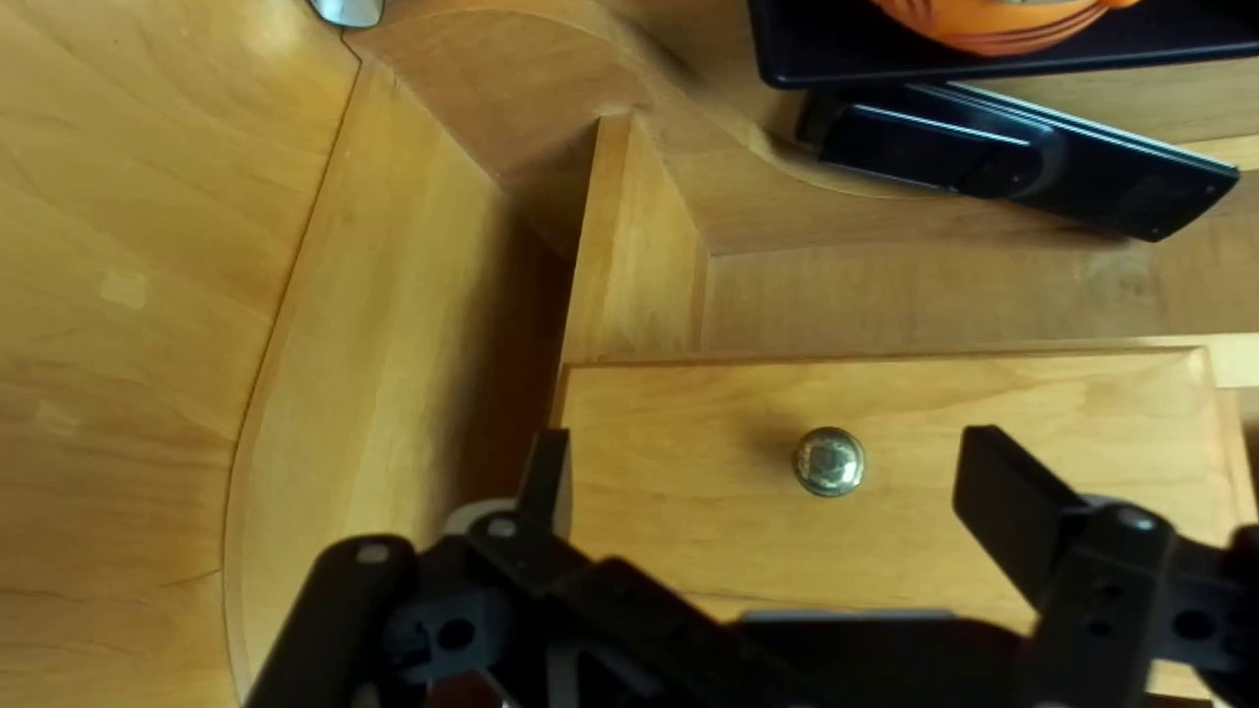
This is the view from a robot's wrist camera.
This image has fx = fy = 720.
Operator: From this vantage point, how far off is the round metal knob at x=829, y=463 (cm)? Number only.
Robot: 21.6
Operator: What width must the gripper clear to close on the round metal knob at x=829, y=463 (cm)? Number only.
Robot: 2.1
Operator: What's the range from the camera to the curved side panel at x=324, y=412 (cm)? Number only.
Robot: 29.7
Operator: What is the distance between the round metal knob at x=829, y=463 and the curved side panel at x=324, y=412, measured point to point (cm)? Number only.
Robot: 20.3
